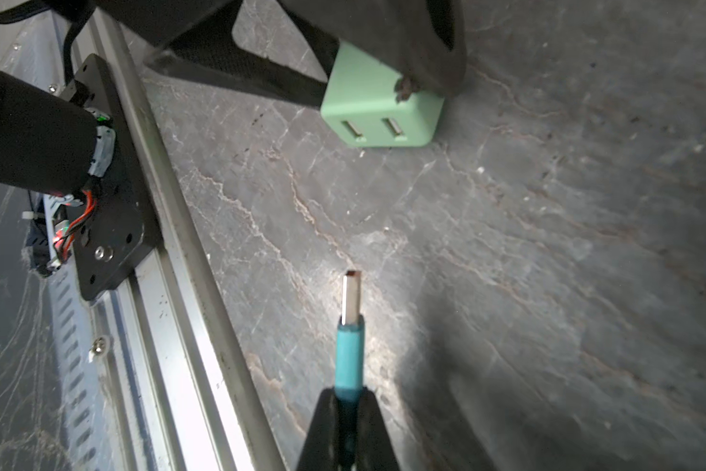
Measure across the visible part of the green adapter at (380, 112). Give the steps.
Actual size ≈ 4.3 cm
Opposite edges: (328, 82), (429, 141)
Apparent size = √((429 − 328)² + (141 − 82)²) = 117 px
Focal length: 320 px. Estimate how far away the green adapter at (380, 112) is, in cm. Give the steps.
Depth = focal length × actual size ÷ apparent size = 320 × 4.3 ÷ 117 = 11.8 cm
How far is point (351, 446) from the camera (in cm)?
7.1
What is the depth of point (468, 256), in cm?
11.9
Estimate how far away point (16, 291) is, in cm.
26.7
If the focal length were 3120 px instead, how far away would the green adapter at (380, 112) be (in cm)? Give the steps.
Depth = focal length × actual size ÷ apparent size = 3120 × 4.3 ÷ 117 = 114.7 cm
